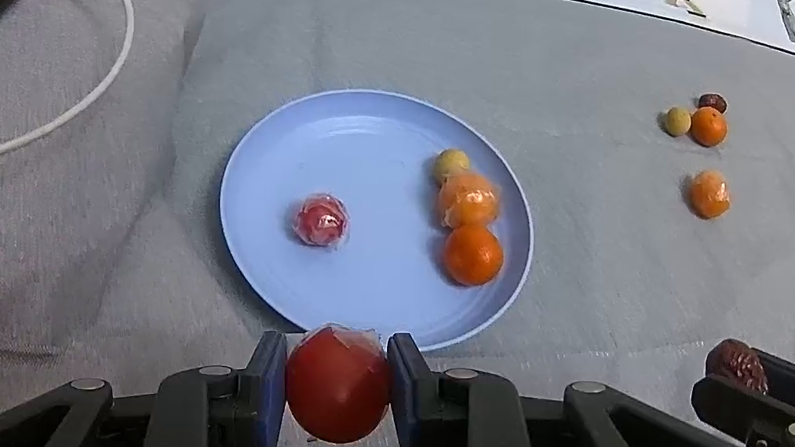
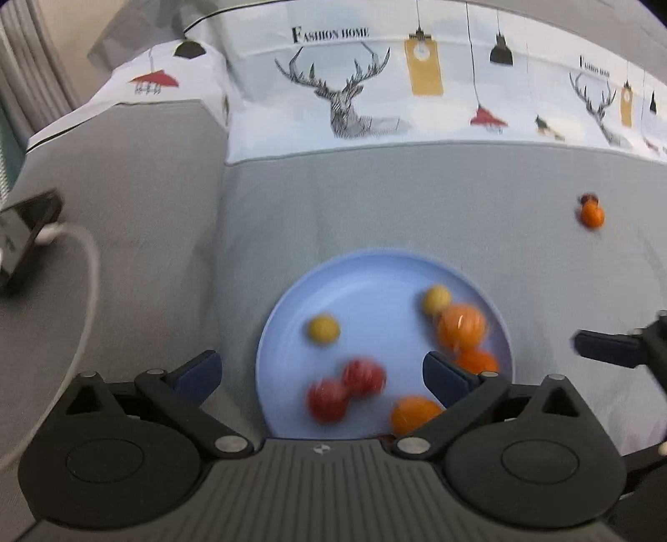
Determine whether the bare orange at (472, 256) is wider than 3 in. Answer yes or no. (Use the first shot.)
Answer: No.
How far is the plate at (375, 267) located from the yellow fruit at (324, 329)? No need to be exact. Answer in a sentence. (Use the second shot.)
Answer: They're about 3 in apart.
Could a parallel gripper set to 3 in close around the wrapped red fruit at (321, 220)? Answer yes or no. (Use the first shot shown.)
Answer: Yes.
